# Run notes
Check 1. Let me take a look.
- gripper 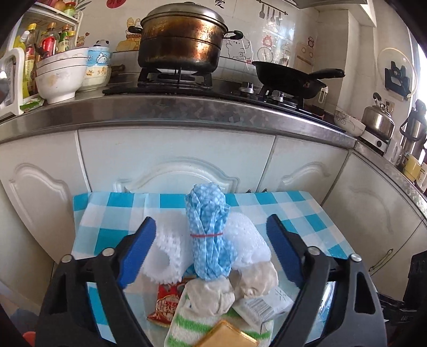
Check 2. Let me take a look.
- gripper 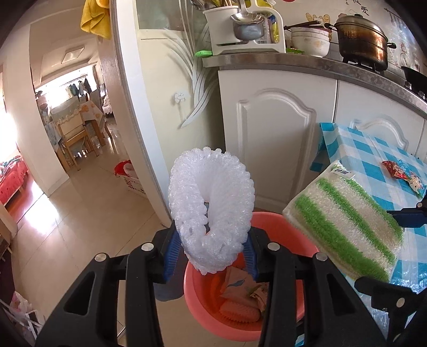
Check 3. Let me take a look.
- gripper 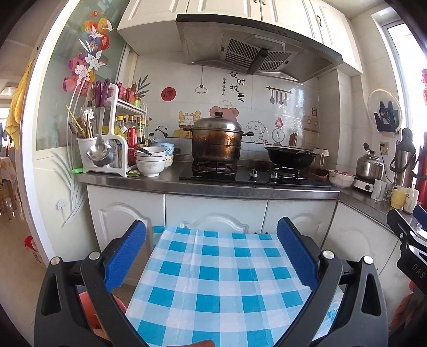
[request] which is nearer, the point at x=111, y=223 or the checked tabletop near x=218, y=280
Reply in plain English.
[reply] The checked tabletop near x=218, y=280 is closest.
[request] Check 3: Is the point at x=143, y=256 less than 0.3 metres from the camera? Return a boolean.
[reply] False
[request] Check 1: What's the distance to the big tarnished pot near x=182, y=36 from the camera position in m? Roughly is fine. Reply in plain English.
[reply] About 0.29 metres from the camera.
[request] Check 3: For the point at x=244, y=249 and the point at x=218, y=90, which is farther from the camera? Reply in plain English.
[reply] The point at x=218, y=90 is the more distant one.
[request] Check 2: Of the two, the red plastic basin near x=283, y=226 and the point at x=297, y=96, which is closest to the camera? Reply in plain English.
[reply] It looks like the red plastic basin near x=283, y=226 is nearer.
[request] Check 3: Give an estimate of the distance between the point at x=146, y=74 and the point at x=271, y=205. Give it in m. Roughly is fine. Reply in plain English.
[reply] I get 1.17 metres.
